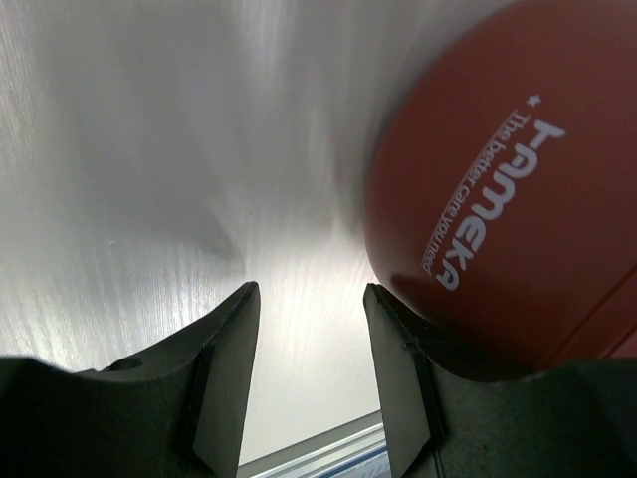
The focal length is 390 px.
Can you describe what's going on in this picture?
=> Two dark gripper fingers reach in from the bottom of the view, over a smooth, pale grey surface with soft shadows and reflections. A rounded reddish-brown object with pale printed text fills much of the right side, close to one of the fingers. A strip of pale edging with a blue line shows at the bottom.
I want to know how far the spot at (498, 199) is from the camera.
=> 9.6 cm
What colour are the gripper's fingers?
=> The gripper's fingers are black.
Checking: how far is the spot at (498, 199) from the spot at pixel (78, 460)?
=> 9.6 cm
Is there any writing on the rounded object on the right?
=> Yes, there is pale lettering printed on it.
What distance separates the spot at pixel (69, 159) from the camera?
=> 10.2 cm
